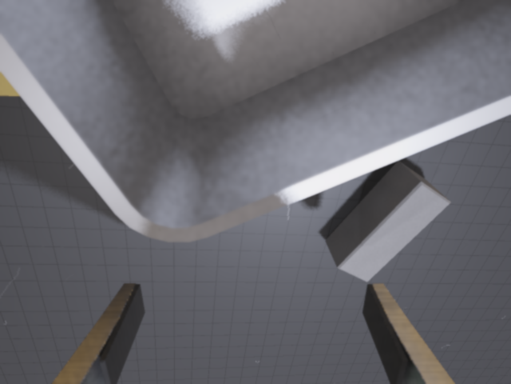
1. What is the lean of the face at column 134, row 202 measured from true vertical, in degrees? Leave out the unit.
1
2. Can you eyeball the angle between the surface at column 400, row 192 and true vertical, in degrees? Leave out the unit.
0
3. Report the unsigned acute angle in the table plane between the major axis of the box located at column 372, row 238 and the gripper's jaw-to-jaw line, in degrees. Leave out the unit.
56
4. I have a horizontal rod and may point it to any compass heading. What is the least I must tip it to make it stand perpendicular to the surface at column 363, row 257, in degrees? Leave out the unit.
90
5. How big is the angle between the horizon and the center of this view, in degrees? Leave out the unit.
59
